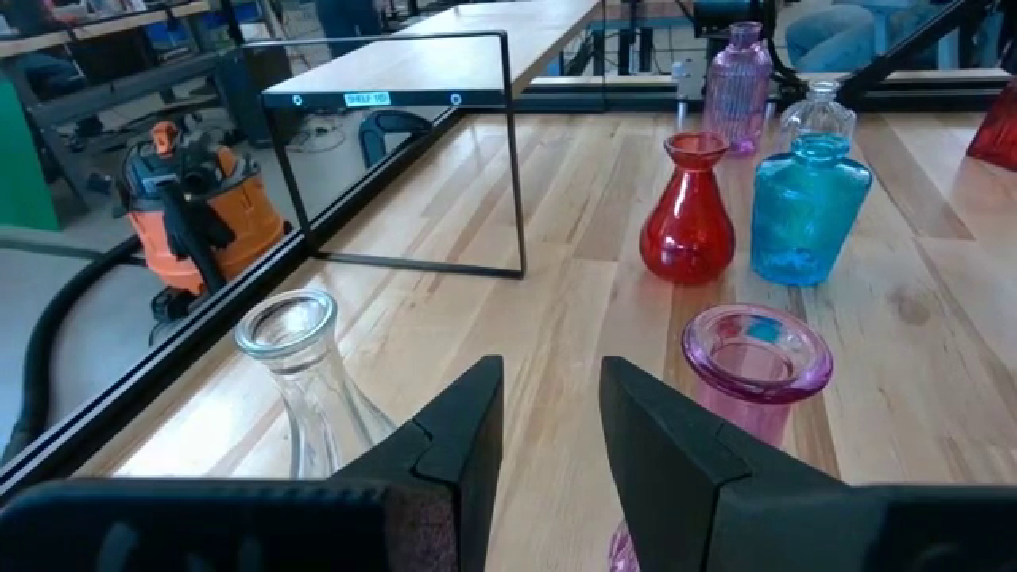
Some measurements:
Going from the top of the image toward the bottom, which do you get to later: the red vase located at (687, 239) or the ribbed pink vase located at (739, 65)?

The red vase.

Suppose the picture is rotated 270 degrees clockwise. Is the red vase located at (687, 239) then in the bottom or top half?

Top.

If the true camera distance of the ribbed pink vase located at (739, 65) were mistakenly recorded as the distance of the blue vase located at (814, 183), would the recorded value for the blue vase located at (814, 183) be too low or too high?

Too high.

With a depth crop keeping only points farther than some threshold, which of the blue vase located at (814, 183) or the ribbed pink vase located at (739, 65) could be kept while the other is removed?

The ribbed pink vase.

If someone blew on the ribbed pink vase located at (739, 65) from the side facing away from the middle of the photo, which way would it drift in the image, left or right?

Left.

